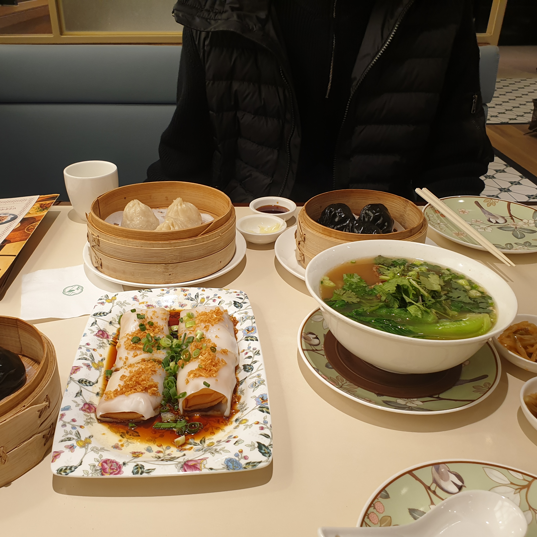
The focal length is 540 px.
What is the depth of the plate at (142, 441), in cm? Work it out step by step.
Edges: (55, 428), (271, 428)
Real span ≈ 21.5 cm
Span in pixels = 271 - 55 = 216 px
Distance from the camera = focal length × real span / span in pixels = 540 × 21.5 / 216 = 53.8 cm
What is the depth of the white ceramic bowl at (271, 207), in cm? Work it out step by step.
Edges: (252, 200), (294, 211)
Real span ≈ 7.3 cm
Span in pixels = √((294 - 252)² + (211 - 200)²) = 43 px
Distance from the camera = focal length × real span / span in pixels = 540 × 7.3 / 43 = 91.7 cm
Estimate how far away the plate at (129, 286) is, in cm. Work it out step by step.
Edges: (83, 267), (245, 255)
Real span ≈ 22.9 cm
Span in pixels = √((245 - 83)² + (267 - 255)²) = 162 px
Distance from the camera = focal length × real span / span in pixels = 540 × 22.9 / 162 = 76.3 cm
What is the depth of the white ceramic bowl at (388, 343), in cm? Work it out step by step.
Edges: (310, 293), (514, 293)
Real span ≈ 20.6 cm
Span in pixels = 514 - 310 = 204 px
Distance from the camera = focal length × real span / span in pixels = 540 × 20.6 / 204 = 54.5 cm
